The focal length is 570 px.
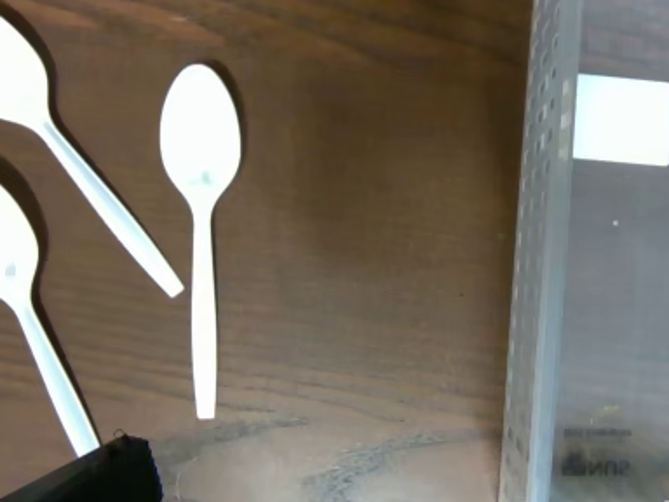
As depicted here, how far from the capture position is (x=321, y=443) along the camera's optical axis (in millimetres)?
284

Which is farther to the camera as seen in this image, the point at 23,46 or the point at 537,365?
the point at 23,46

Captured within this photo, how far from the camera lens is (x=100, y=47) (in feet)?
0.97

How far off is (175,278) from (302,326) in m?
0.07

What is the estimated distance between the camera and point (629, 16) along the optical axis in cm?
28.7

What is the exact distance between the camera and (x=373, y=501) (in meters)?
0.28

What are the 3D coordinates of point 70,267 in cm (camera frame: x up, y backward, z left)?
(-0.8, -29.2, 12.6)

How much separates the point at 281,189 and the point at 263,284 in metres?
0.05

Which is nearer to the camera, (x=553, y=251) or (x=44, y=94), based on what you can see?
(x=553, y=251)

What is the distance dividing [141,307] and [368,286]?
11.1 cm

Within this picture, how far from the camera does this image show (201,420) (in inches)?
11.27

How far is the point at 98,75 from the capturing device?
0.30 metres

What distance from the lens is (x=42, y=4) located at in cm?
29.9

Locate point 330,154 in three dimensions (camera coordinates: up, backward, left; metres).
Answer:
(0.049, -0.291, 0.001)

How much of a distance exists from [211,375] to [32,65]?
172 millimetres

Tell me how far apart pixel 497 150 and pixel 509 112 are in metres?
0.02

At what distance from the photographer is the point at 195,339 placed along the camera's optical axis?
289 mm

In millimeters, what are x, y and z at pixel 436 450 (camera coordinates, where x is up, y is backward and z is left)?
(-102, -281, -52)

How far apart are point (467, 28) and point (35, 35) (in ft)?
0.70

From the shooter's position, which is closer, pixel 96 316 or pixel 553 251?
pixel 553 251

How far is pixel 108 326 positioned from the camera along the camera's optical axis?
0.952ft
